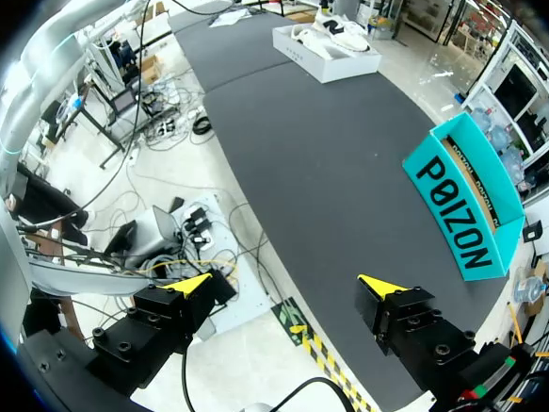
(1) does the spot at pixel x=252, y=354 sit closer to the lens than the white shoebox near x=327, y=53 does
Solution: no
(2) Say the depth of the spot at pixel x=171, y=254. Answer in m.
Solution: 1.052m
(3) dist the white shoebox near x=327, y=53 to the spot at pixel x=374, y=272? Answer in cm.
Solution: 73.8cm
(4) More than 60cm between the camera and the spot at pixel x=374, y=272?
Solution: no
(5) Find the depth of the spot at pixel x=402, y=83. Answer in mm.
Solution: 1673mm
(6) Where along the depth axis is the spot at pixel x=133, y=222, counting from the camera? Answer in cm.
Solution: 91.1cm
